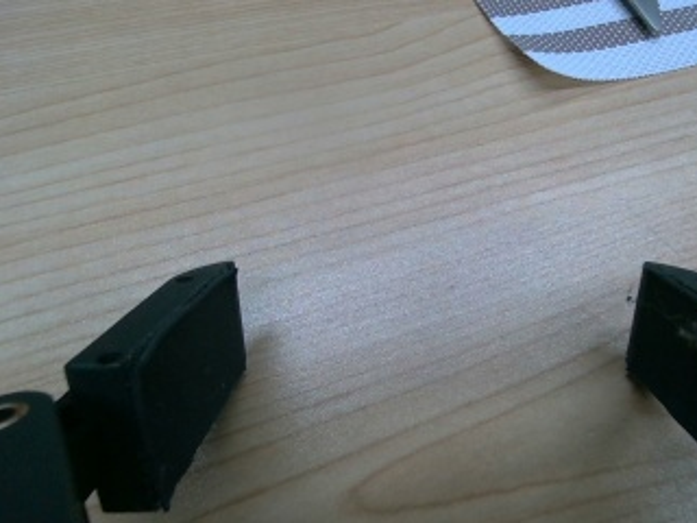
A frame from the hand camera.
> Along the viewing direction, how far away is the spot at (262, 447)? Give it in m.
I'd say 0.097 m.
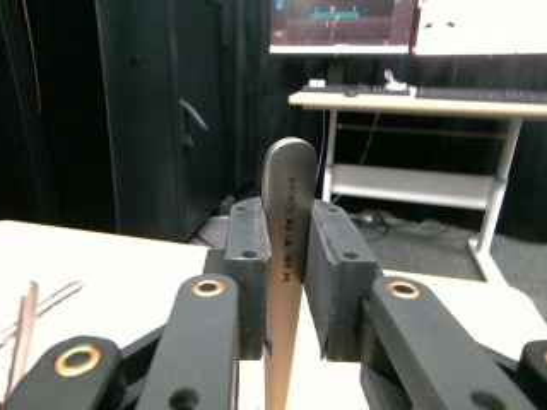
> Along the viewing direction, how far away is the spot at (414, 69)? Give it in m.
I'd say 1.684 m.
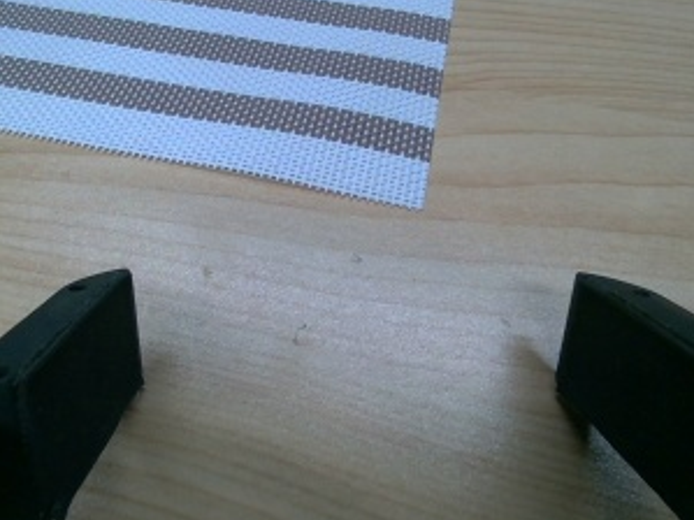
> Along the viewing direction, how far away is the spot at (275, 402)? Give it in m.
I'd say 0.098 m.
